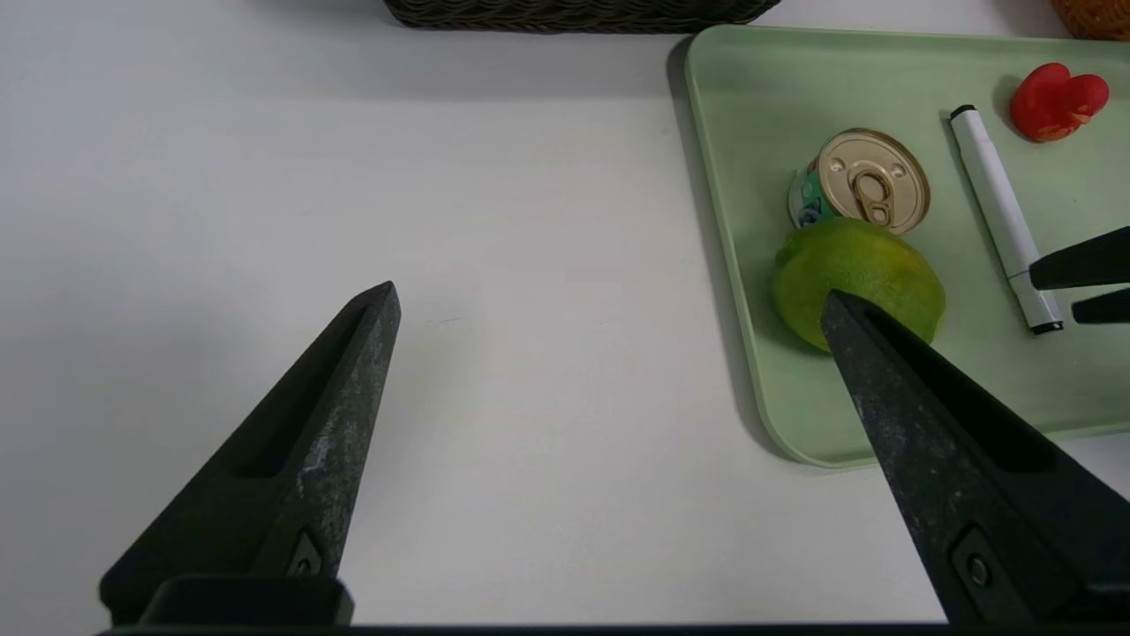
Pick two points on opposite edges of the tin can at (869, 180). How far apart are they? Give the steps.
Physical span: about 7.2 cm
Edge pixels: (796, 175), (928, 184)
Span in pixels = sqrt((928 - 796)^2 + (184 - 175)^2) = 132 px
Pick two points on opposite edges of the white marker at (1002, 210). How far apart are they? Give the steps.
Physical span: about 15.0 cm
Edge pixels: (963, 105), (1047, 331)
Span in pixels = sqrt((1047 - 963)^2 + (331 - 105)^2) = 241 px
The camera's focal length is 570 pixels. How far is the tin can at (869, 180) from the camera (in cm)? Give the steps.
Distance = focal length * physical span / span in pixels = 570 * 7.2 / 132 = 31.1 cm
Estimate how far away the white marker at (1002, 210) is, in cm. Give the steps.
Distance = focal length * physical span / span in pixels = 570 * 15.0 / 241 = 35.5 cm
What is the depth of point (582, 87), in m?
0.334
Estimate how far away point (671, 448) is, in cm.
27.5
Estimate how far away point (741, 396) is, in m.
0.290
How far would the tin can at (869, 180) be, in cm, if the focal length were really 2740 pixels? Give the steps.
Distance = focal length * physical span / span in pixels = 2740 * 7.2 / 132 = 149.5 cm
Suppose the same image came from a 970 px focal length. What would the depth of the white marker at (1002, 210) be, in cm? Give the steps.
Distance = focal length * physical span / span in pixels = 970 * 15.0 / 241 = 60.4 cm
